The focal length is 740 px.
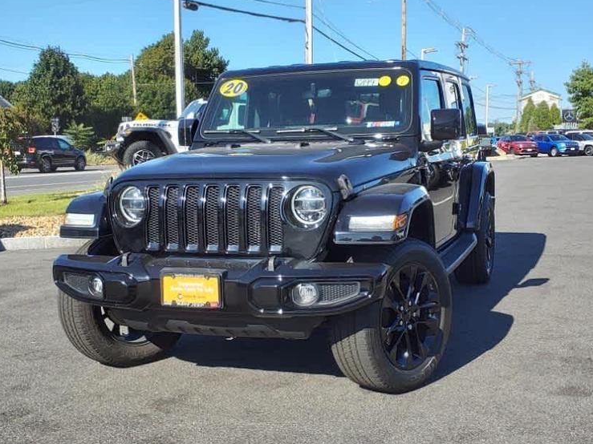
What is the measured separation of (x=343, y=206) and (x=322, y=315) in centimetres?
61

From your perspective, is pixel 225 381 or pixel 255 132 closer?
pixel 225 381

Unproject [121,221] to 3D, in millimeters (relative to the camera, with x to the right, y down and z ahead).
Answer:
(-1001, -2, 4257)

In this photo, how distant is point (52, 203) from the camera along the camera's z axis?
1612 cm

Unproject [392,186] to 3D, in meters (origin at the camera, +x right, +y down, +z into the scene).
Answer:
(0.56, -0.21, 4.35)

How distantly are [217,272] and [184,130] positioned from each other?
2.40 meters

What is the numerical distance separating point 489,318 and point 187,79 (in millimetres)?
69426

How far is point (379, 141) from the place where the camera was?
5.10m

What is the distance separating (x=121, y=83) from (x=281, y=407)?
78.8m

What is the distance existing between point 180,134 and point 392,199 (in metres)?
2.50

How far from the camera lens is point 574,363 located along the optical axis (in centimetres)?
472

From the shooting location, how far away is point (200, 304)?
3.77 m

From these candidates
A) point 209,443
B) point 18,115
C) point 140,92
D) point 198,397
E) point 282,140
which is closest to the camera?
point 209,443

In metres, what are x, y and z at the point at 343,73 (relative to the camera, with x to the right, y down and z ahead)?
(0.34, -1.08, 5.42)

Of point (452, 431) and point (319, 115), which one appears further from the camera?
point (319, 115)

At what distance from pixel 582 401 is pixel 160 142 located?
12.6 m

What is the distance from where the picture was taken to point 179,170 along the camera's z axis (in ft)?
13.7

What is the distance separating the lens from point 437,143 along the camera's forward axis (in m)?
5.43

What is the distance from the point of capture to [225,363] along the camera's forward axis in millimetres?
4844

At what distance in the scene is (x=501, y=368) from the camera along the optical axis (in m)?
4.65

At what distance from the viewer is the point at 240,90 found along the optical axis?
5688 millimetres

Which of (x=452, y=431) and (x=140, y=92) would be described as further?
(x=140, y=92)

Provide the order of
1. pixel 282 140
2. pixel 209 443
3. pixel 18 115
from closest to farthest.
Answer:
pixel 209 443, pixel 282 140, pixel 18 115
